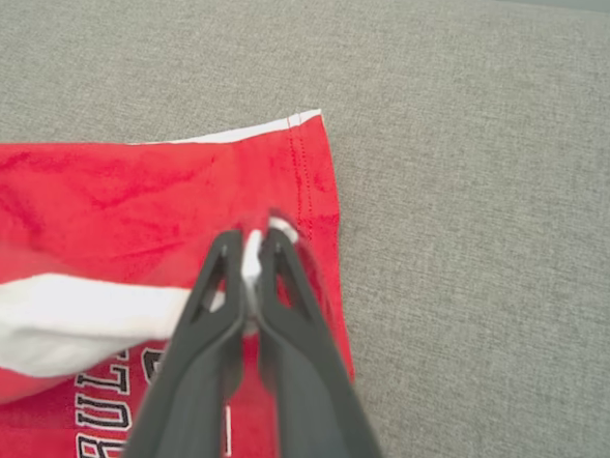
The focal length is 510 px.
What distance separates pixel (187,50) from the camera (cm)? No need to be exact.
30 cm
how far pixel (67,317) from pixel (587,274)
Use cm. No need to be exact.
21 cm
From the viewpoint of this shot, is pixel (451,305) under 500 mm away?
yes
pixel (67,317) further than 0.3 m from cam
no
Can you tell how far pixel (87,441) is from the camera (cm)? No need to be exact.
18 cm
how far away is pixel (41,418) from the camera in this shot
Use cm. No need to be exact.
19 cm
